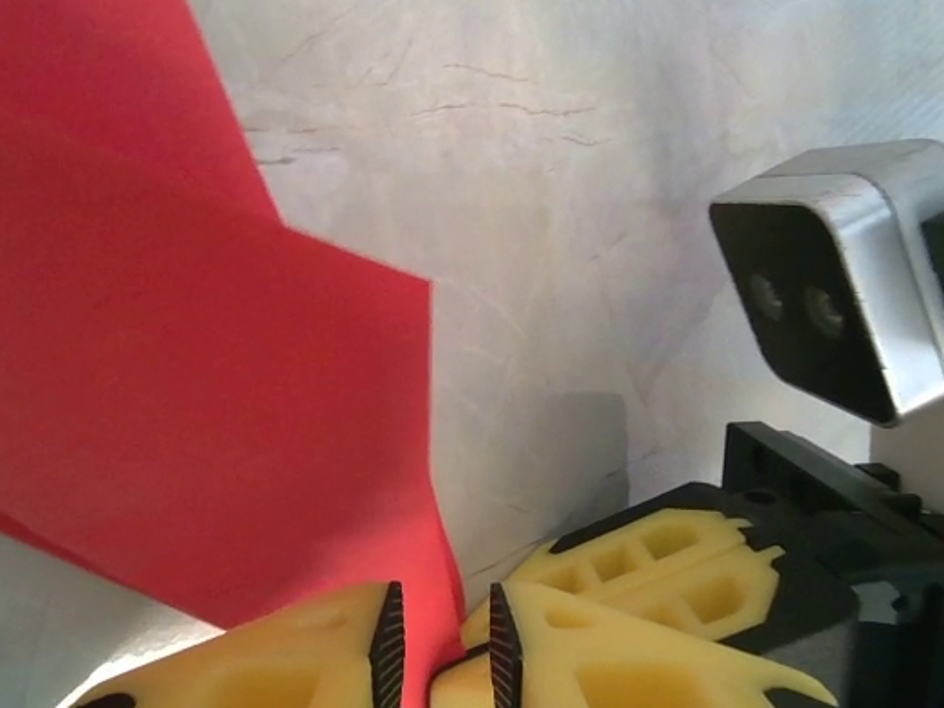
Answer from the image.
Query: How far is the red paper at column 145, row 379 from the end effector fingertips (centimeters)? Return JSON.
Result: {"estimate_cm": 5}
